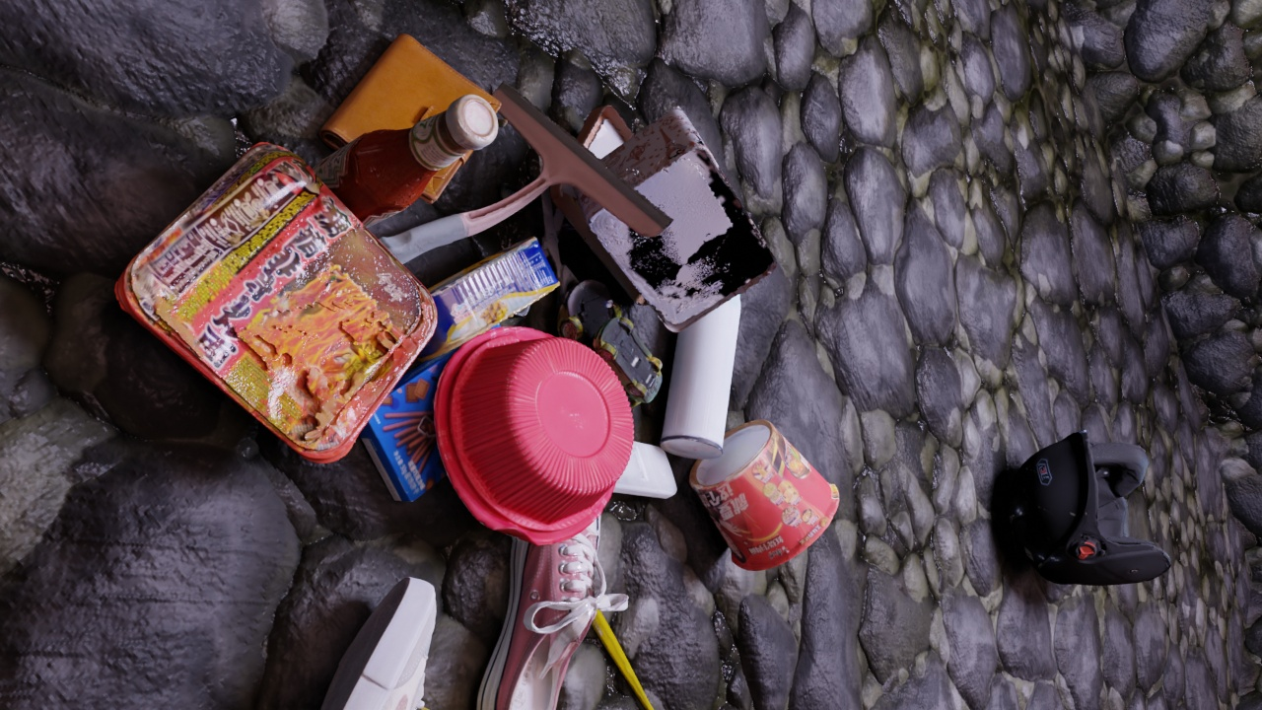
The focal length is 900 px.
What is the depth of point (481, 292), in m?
0.745
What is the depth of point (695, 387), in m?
0.949
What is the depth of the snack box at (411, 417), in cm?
75.9
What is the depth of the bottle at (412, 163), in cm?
65.2
